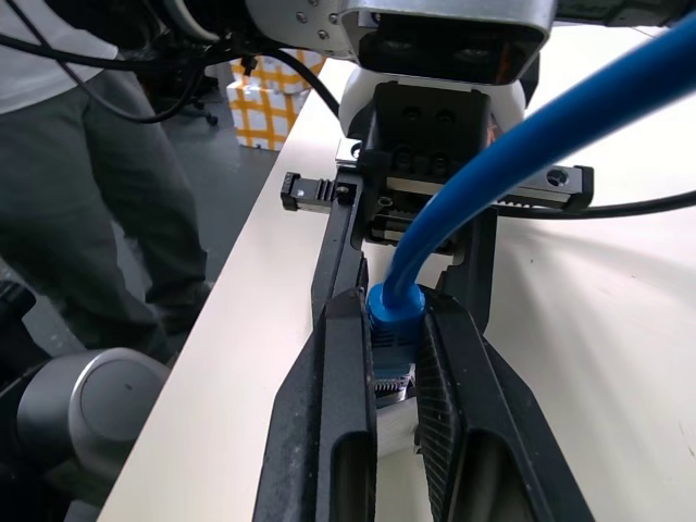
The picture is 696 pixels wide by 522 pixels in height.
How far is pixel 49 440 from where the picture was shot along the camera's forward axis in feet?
0.904

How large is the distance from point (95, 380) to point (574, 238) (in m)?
0.315

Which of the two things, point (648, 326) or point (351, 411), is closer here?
point (351, 411)

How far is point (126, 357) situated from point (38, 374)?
57 millimetres

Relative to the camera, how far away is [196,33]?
0.193 m

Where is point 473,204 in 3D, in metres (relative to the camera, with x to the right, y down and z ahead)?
(0.018, -0.008, 0.059)

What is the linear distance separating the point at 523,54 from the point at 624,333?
131 mm

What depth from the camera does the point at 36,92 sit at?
0.543 m

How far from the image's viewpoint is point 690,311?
0.173m

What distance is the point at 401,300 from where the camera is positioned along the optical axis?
3.24 inches

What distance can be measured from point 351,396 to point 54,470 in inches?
12.48

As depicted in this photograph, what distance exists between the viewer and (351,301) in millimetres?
84

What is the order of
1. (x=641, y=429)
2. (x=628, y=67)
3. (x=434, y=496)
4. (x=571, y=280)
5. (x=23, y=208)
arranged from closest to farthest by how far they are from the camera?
(x=628, y=67) → (x=434, y=496) → (x=641, y=429) → (x=571, y=280) → (x=23, y=208)

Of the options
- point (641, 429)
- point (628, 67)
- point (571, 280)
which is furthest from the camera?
point (571, 280)

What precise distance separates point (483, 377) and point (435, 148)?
0.081m

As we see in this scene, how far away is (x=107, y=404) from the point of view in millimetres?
295

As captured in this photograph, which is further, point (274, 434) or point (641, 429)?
point (641, 429)

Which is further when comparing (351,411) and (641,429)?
(641,429)

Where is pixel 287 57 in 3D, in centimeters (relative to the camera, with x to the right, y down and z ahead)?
(-2.9, -11.1, 22.7)

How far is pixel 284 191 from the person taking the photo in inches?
5.97

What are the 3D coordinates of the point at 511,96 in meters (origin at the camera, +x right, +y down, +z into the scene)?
(0.056, -0.055, 0.139)

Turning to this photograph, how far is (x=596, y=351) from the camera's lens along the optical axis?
165 millimetres

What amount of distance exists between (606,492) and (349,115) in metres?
0.149
